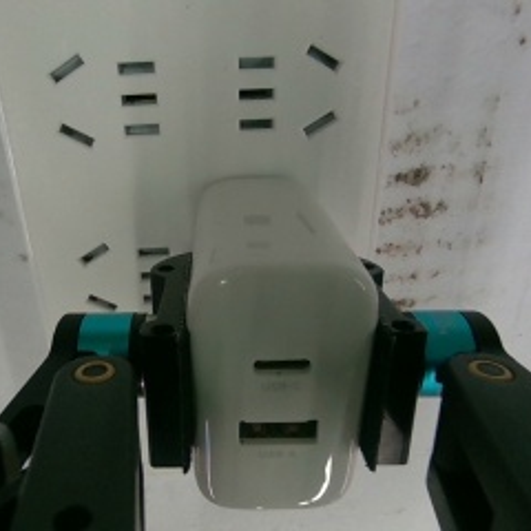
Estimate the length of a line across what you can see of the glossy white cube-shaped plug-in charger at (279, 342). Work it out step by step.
Physical size ≈ 2.8 cm
Edge pixels: (191, 342), (370, 342)
Apparent size = 370 − 191 = 179 px
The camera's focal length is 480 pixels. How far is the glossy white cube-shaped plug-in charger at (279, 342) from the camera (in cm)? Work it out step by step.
Distance from the camera = focal length × physical size / apparent size = 480 × 2.8 / 179 = 7.5 cm
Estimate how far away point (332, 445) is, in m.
0.082
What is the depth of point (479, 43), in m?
0.129
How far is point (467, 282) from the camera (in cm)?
16.1
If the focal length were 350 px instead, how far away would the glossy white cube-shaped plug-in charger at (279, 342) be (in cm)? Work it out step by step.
Distance from the camera = focal length × physical size / apparent size = 350 × 2.8 / 179 = 5.5 cm
